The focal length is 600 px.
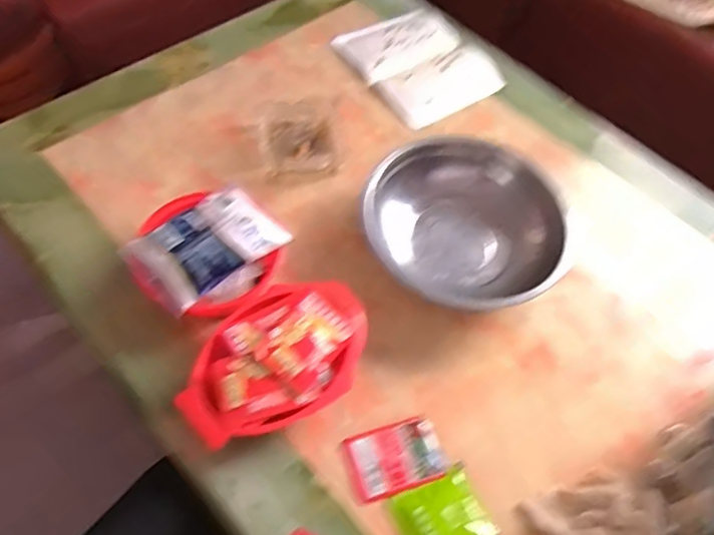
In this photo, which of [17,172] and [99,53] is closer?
[17,172]

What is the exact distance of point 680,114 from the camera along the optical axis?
1.430 m

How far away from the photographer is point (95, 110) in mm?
908

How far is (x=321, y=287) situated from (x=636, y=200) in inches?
20.67

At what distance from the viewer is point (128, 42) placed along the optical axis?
131.6 cm

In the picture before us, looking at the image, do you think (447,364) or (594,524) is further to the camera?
(447,364)

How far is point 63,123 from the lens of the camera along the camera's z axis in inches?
35.33

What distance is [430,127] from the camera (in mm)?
934

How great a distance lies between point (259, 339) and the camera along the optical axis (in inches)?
25.82

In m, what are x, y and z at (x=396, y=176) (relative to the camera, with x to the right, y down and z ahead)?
(0.053, -0.121, 0.806)

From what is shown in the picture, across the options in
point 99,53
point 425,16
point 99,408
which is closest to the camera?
point 425,16

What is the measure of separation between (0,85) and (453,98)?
0.913m

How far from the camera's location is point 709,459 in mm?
608

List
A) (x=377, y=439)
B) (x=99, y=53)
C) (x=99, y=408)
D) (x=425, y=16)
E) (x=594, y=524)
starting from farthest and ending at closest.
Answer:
(x=99, y=408) → (x=99, y=53) → (x=425, y=16) → (x=377, y=439) → (x=594, y=524)

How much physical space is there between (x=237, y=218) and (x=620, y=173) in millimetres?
592

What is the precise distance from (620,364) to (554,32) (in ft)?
3.299

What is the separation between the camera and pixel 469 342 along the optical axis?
732 millimetres

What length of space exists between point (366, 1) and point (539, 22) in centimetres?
52.6

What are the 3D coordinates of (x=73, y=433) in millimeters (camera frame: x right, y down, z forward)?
(-812, 476, 1726)

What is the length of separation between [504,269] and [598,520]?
1.053 ft

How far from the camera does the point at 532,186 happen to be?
74.3cm

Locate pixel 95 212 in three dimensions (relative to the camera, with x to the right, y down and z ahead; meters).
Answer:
(-0.359, -0.075, 0.828)
